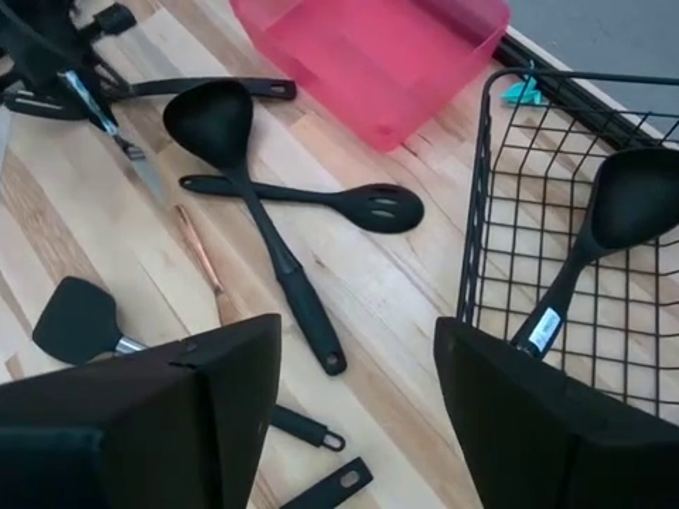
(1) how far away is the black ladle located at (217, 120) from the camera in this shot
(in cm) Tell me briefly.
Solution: About 48.5cm.
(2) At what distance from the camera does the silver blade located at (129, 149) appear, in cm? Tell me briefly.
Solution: Roughly 52.1cm from the viewpoint.
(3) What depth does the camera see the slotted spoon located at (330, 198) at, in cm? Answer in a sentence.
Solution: That's 47.4cm.
